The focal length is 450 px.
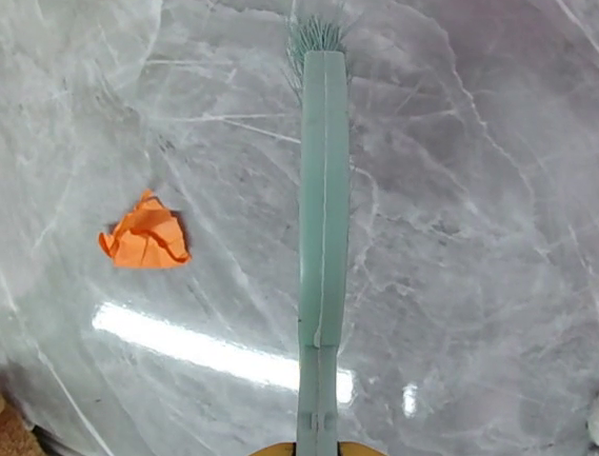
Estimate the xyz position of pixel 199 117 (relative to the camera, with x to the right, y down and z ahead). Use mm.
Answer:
(-64, -71, 275)

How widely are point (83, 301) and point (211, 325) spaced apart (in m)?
0.106

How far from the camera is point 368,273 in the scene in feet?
0.897

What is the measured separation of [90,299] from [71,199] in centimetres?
7.6

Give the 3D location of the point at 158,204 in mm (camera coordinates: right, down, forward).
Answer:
(-93, -16, 284)

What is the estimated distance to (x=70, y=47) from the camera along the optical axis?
0.922 feet

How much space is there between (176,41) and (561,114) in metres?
0.258

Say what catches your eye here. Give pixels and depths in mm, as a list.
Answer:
- mint-green brush (323, 222): 84 mm

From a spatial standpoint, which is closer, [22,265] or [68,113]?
[68,113]

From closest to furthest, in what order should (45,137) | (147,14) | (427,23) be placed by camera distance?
1. (427,23)
2. (147,14)
3. (45,137)

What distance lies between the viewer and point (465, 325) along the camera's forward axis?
0.882 ft

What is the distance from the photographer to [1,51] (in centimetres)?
29.1

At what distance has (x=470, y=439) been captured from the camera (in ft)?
0.913

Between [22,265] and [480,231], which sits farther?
[22,265]

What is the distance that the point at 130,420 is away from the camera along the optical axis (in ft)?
1.035

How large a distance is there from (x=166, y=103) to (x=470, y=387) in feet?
0.913

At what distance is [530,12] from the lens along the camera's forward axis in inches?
9.31

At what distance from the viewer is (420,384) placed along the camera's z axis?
27.8 cm
